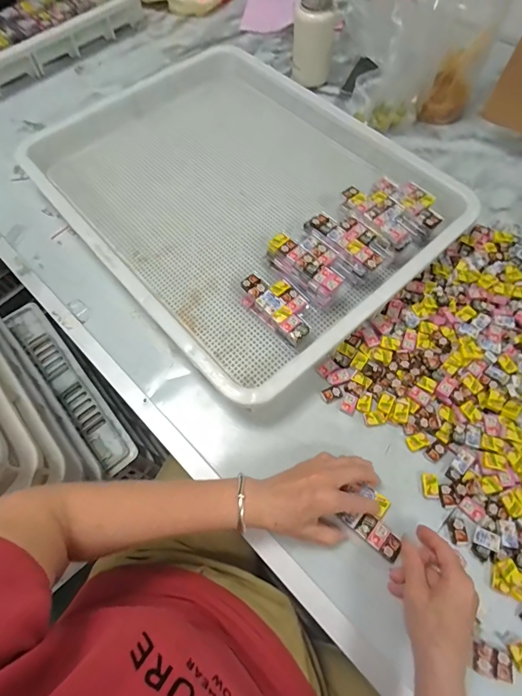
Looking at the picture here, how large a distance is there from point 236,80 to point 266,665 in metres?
0.918

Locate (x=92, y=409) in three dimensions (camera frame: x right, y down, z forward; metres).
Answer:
(-0.337, 0.122, 0.743)

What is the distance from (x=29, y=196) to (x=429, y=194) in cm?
69.7

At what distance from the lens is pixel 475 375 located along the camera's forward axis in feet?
1.593

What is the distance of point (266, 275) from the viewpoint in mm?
555

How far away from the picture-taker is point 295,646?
0.401 metres

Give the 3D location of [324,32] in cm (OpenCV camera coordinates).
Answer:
(12.6, -62.2, 73.4)

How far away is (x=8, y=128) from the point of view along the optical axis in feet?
2.513

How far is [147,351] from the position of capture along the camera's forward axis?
0.537 metres

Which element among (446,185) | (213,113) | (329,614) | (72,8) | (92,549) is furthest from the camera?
(72,8)

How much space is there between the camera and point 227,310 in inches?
21.24

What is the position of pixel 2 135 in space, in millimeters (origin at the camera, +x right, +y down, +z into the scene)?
(-521, -429, 751)

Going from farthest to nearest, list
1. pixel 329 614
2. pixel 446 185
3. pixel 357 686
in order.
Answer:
pixel 446 185, pixel 357 686, pixel 329 614

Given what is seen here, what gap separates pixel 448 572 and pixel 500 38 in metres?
0.842

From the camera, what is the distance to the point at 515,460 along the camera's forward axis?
17.19 inches

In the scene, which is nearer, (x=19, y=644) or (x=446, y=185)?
(x=19, y=644)

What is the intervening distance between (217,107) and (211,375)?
1.899ft

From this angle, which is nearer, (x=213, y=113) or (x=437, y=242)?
(x=437, y=242)

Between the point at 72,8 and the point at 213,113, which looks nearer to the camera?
the point at 213,113

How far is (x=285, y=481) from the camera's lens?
397mm

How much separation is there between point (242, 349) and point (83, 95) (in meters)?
0.733

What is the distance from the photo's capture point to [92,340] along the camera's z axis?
1.794ft

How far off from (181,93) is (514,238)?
2.211 ft
